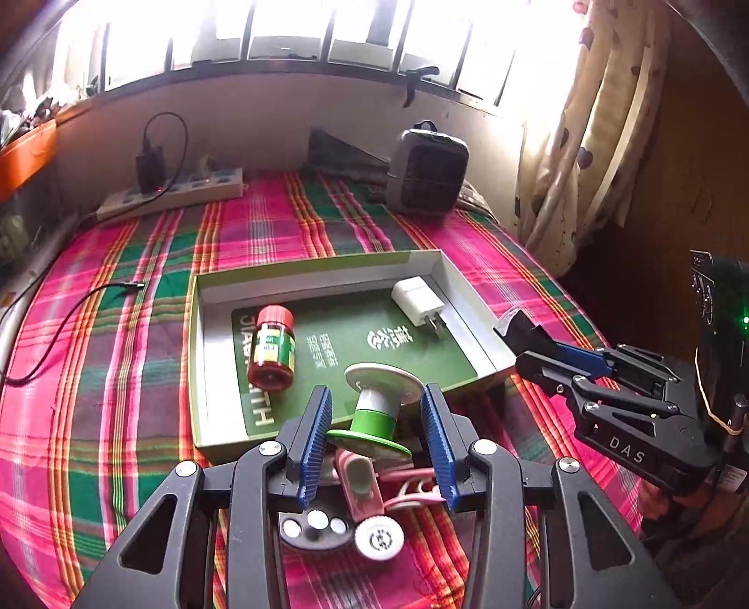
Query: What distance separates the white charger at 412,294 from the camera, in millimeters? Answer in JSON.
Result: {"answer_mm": 256}
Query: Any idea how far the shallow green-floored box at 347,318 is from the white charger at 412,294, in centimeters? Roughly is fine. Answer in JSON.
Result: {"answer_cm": 6}
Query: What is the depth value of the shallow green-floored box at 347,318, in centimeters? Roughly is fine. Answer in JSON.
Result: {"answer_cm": 25}
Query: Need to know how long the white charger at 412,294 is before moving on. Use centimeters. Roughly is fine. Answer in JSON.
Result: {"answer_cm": 5}
